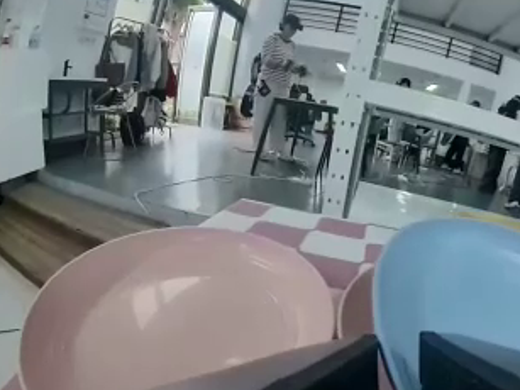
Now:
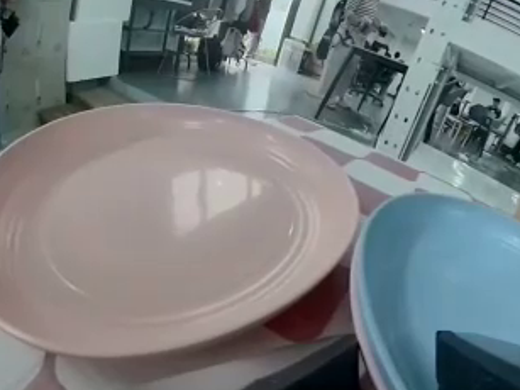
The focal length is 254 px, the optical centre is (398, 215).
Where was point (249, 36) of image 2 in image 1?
[169, 102]
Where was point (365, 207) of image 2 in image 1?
[333, 281]
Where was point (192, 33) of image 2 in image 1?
[112, 110]
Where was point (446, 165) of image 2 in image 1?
[388, 199]
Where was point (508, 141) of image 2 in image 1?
[440, 151]
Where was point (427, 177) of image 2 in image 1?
[374, 228]
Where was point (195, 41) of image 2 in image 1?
[116, 117]
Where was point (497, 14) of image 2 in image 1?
[404, 39]
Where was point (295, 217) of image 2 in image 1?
[286, 311]
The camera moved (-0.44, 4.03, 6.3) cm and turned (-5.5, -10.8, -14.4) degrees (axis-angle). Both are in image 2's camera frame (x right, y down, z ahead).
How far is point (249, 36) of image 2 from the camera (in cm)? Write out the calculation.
In image 1: (169, 102)
Lens distortion: too large to triangulate
Depth ~ 303.0 cm
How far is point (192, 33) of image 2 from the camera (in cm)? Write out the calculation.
In image 1: (112, 110)
Lens distortion: too large to triangulate
Depth ~ 210.3 cm
